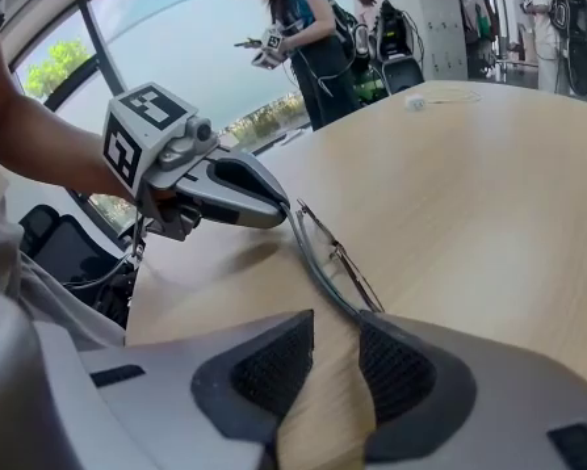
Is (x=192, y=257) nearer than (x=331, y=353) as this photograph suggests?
No

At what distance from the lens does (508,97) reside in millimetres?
224

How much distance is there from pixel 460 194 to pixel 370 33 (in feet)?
5.620

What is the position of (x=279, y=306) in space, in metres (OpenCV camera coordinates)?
(-0.014, 0.063, 0.177)

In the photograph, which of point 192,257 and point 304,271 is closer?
point 304,271

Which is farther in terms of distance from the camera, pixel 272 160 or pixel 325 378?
pixel 272 160

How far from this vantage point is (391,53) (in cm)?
104.1

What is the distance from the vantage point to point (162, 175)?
17.8 centimetres

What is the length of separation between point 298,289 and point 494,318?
0.511 feet

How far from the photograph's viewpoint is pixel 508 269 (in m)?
0.095

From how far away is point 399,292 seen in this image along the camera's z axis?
13.4 cm

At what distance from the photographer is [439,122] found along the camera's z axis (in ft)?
0.866

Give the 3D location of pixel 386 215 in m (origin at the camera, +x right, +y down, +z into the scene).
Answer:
(0.094, -0.019, 0.186)

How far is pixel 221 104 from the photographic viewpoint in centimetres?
165.6

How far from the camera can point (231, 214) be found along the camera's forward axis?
20.3 cm

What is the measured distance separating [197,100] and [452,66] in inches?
107.01

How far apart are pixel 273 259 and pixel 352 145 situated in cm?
25.5

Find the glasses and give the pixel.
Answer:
[319, 269]
